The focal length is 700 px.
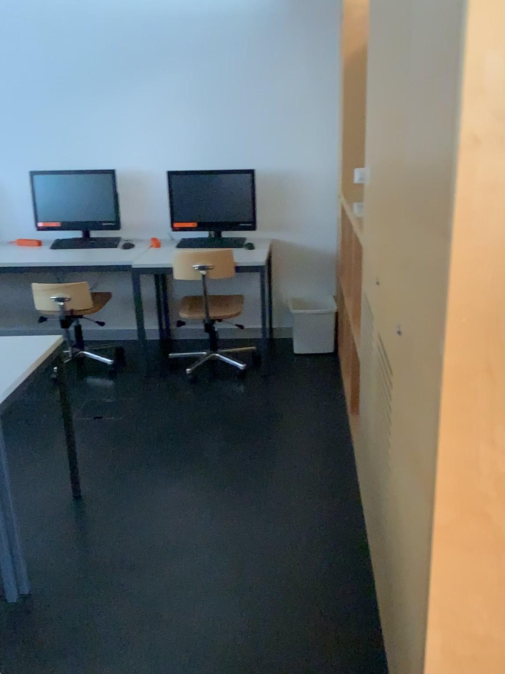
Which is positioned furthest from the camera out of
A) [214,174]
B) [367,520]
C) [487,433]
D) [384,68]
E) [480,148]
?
[214,174]

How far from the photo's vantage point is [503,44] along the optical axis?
1062mm

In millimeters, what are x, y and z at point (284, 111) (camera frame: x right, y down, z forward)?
(212, -1485, 4693)

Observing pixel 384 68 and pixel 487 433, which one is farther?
pixel 384 68

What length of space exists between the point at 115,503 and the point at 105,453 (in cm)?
49

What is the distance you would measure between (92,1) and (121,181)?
1.12m

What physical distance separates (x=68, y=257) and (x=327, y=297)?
1740 mm

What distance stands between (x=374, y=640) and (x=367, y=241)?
49.1 inches

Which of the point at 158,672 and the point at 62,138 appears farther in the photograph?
the point at 62,138

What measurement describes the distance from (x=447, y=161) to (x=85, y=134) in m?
4.08

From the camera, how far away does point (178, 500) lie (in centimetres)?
299

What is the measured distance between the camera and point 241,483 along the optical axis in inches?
122

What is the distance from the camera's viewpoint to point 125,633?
221 cm

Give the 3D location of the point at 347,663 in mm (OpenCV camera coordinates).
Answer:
(283, 968, 2055)

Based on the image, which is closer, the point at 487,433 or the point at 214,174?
the point at 487,433

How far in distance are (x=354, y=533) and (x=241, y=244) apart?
2402mm

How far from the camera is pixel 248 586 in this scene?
2419mm

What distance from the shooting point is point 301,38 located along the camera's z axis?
179 inches

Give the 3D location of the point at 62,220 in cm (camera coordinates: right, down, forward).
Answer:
(-127, -77, 473)

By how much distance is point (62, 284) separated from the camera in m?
4.63

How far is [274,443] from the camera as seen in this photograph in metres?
3.48

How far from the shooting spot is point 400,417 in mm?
1915

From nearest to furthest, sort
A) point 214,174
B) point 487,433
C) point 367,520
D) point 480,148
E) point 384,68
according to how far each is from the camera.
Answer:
point 480,148 → point 487,433 → point 384,68 → point 367,520 → point 214,174
